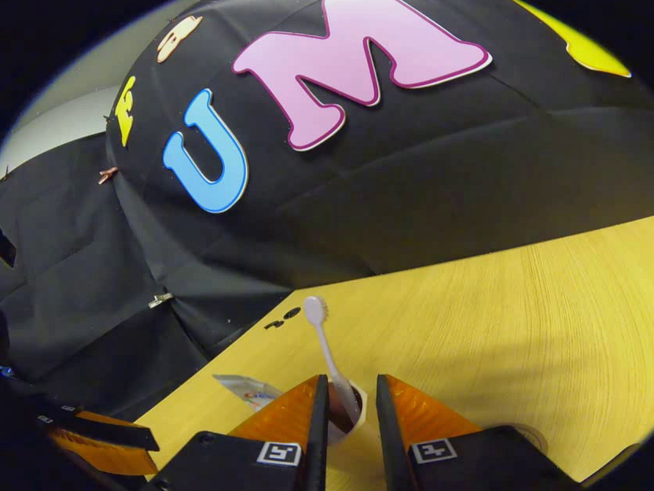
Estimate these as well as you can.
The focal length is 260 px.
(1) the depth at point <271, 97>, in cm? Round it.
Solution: Close to 36 cm.
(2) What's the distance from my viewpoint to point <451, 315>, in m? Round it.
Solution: Point <451, 315> sits about 0.28 m away.
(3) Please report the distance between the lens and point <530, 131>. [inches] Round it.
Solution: The camera is 9 in from point <530, 131>.
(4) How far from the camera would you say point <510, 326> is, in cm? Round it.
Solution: Roughly 20 cm from the viewpoint.
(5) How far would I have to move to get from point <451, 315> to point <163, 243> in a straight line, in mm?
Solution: That's roughly 1007 mm.
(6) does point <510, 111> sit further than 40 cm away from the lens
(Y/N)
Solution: N
